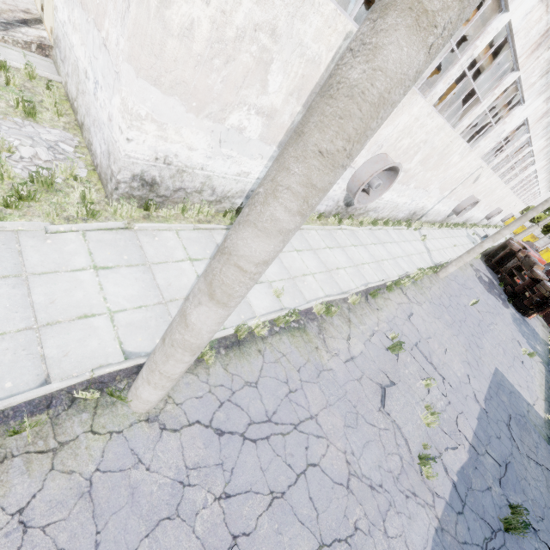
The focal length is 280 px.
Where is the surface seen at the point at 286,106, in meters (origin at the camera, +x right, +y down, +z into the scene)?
(0.28, -3.99, 6.54)

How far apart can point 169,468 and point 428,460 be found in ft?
19.5

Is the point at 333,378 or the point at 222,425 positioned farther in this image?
the point at 333,378

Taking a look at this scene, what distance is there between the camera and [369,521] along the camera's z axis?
16.9 feet

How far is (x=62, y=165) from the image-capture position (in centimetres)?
597

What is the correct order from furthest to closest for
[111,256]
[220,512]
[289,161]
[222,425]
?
[111,256] → [222,425] → [220,512] → [289,161]

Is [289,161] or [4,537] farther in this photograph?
[4,537]

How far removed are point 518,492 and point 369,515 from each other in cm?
623

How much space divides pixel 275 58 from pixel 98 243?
5.16 metres

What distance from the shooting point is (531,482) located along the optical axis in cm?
868

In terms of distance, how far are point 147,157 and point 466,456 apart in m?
11.1

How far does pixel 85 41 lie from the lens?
6.22 metres

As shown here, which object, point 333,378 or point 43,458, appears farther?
point 333,378

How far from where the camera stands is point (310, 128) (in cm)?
144

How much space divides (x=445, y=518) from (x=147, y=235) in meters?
9.28

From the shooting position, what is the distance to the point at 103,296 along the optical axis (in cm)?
504

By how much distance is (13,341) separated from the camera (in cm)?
397

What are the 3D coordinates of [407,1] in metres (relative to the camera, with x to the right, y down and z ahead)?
(0.52, -1.08, 1.08)

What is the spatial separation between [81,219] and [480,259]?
1231 inches

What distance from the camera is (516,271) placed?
77.3 feet

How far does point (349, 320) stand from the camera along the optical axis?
8719 millimetres

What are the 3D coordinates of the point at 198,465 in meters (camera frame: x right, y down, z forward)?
(-1.18, 2.95, 4.26)

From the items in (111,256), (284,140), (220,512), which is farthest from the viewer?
(284,140)
